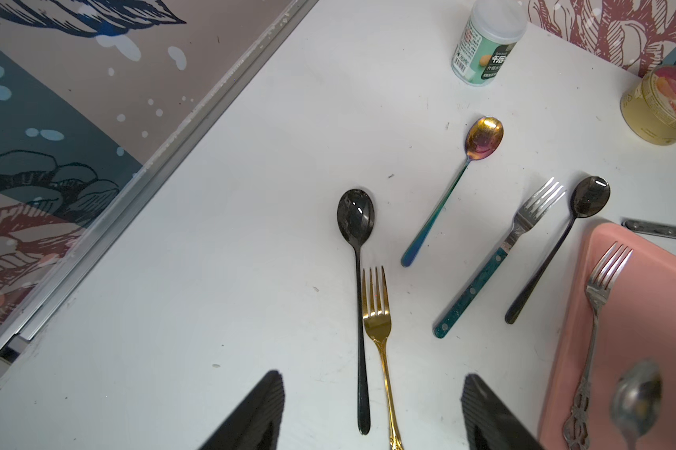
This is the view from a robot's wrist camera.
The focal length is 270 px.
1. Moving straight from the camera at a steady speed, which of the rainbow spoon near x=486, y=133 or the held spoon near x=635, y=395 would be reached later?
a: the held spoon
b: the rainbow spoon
b
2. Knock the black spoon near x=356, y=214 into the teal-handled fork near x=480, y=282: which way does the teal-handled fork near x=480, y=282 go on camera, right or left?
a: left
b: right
b
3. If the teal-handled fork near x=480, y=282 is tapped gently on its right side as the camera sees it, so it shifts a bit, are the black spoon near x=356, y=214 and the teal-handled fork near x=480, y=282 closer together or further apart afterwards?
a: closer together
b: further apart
a
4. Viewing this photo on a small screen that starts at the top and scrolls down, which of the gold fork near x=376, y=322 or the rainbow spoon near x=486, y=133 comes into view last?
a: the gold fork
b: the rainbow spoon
a
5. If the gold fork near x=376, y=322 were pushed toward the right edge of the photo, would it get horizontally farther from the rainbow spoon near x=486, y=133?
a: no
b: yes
a
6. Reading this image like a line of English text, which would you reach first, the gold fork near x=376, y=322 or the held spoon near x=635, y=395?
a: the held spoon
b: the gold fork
b
